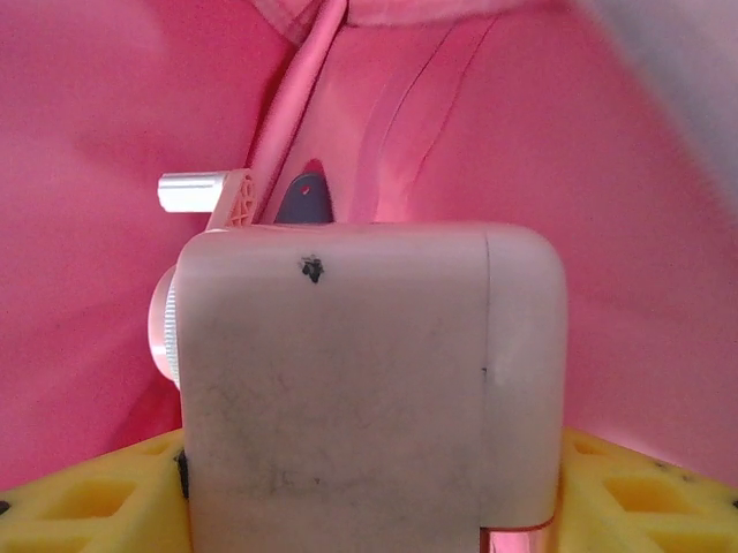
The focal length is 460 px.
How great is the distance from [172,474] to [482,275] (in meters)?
0.056

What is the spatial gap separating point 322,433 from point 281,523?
1.5cm

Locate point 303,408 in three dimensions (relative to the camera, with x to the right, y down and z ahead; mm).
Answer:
(-10, 19, 67)

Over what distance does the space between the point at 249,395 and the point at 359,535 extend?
2.7 cm

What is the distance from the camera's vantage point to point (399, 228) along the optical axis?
69 millimetres

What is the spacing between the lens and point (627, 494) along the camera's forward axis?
66 mm

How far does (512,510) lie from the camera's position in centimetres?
6.1

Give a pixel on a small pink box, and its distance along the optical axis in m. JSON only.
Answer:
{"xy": [369, 369], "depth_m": 0.066}

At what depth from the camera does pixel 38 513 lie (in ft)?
0.198

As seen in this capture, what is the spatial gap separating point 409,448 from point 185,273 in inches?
1.65

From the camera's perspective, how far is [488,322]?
0.064 meters

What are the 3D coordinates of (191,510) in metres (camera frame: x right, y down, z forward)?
(-0.029, 0.037, 0.073)

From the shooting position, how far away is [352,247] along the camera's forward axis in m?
0.066

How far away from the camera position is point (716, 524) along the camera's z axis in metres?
0.058

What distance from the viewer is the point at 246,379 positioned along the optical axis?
67 millimetres
